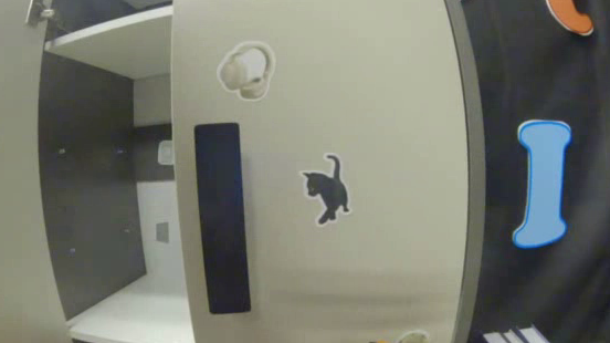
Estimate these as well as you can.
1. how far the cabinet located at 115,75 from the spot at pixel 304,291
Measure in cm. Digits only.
49
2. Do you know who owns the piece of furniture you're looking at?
No, I can't tell who owns it from this view.
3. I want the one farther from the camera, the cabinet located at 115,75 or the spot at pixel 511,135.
spot at pixel 511,135
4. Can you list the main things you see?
Cabinet, stickers, dark handle panel, shelves, blue and orange shapes.
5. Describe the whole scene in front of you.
I see a pale grey cabinet with a door or panel carrying a black cat sticker, another sticker above it and a long dark rectangle. To the left is an open section with white shelves and dark inner walls. On the right, a light blue shape and part of an orange one stand out against a dark background.
